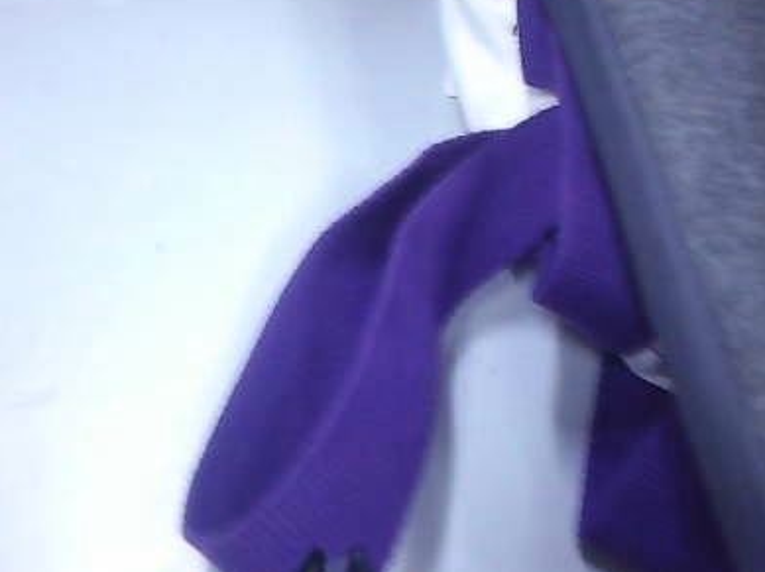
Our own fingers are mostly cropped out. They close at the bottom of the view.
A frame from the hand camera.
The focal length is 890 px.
What is the separation between the fingertips and the purple strap seen at (370, 321)? A rough figure will do. 13 centimetres
